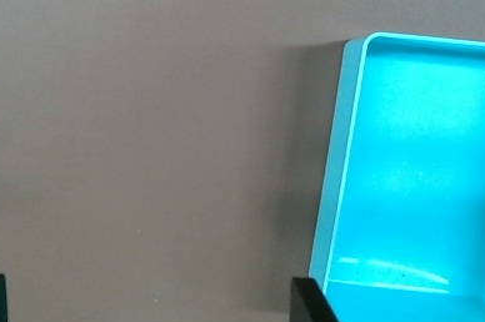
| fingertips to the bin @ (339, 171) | 37.2 centimeters |
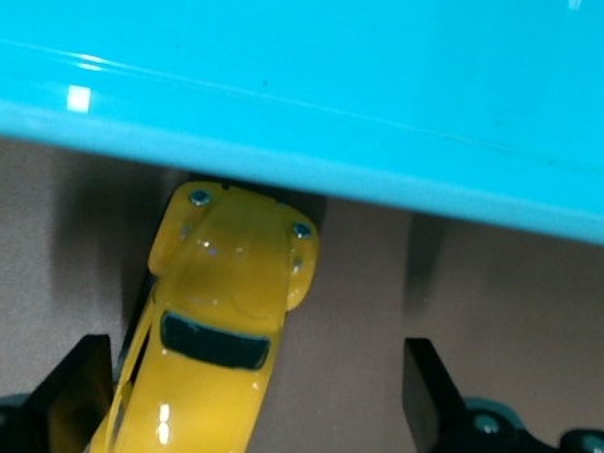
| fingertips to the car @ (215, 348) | 2.8 centimeters |
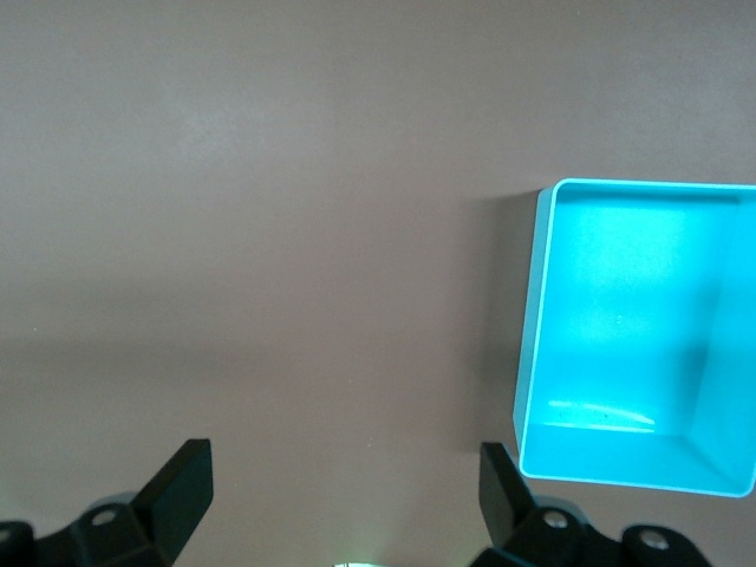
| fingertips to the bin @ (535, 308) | 36.2 centimeters |
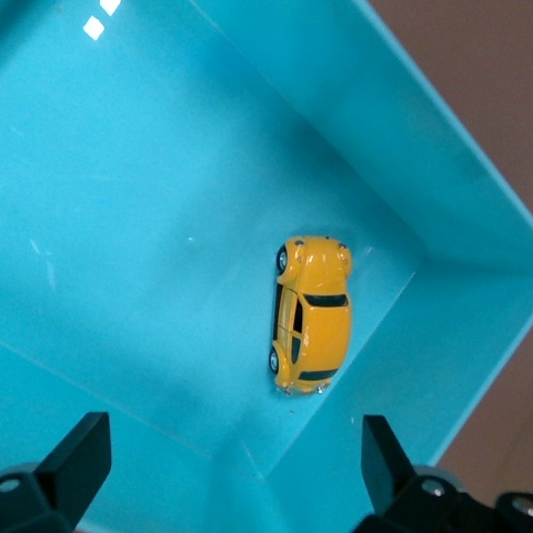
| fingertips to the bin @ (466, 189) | 17.8 centimeters |
